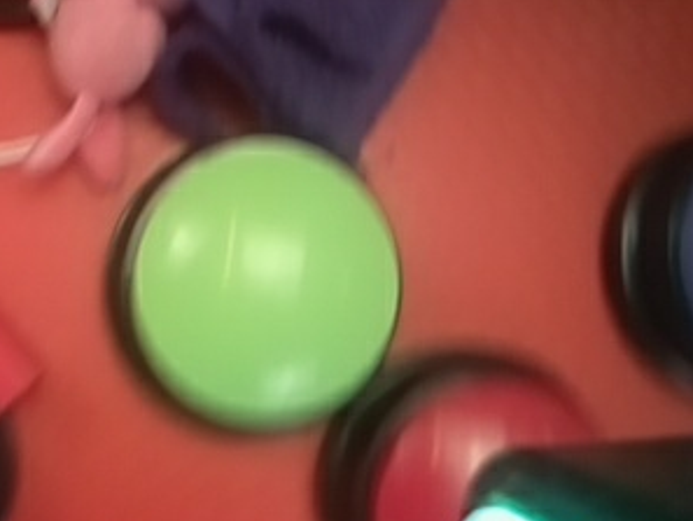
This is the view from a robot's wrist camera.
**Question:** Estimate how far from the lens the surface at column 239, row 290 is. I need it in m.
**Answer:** 0.203 m

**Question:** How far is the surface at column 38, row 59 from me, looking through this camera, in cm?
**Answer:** 22.6 cm

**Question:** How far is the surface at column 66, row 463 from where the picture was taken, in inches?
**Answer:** 8.6 in

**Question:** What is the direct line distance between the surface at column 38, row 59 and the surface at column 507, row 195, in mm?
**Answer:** 153 mm

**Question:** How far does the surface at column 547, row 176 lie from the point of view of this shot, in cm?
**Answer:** 26.1 cm

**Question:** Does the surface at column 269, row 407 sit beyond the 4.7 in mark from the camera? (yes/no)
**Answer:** Yes

